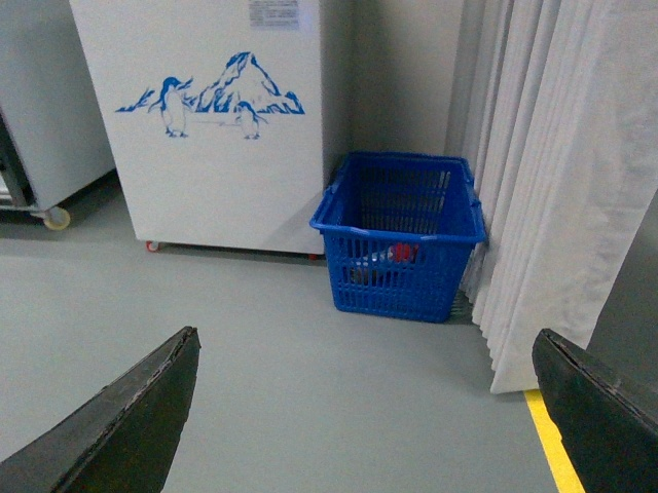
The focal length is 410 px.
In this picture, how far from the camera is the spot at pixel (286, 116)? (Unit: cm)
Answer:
Approximately 85.6 cm.
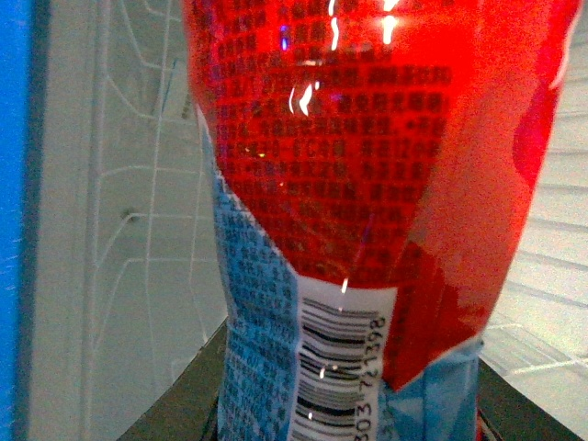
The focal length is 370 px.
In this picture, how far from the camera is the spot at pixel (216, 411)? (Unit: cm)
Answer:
Approximately 6.5 cm.
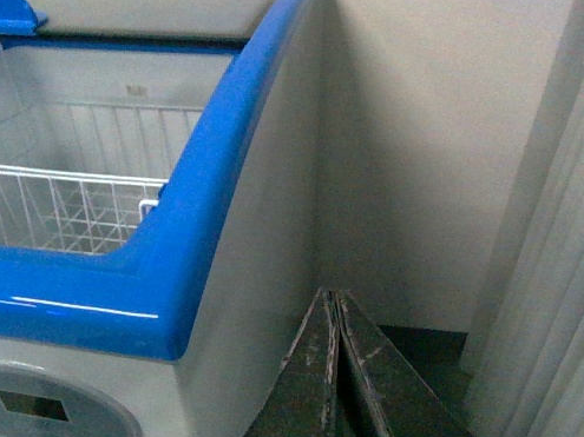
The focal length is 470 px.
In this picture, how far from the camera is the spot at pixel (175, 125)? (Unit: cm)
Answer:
Approximately 74.2 cm.
